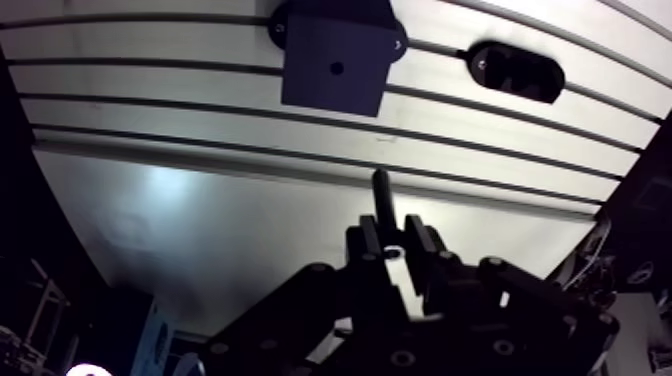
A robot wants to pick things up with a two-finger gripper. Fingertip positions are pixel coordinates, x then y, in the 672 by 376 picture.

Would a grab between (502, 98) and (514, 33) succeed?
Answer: Yes

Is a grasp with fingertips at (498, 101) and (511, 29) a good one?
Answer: Yes

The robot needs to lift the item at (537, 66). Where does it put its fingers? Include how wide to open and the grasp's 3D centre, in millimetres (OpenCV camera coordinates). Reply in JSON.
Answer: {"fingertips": [[503, 98], [533, 38]], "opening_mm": 68, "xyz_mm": [178, -111, 303]}

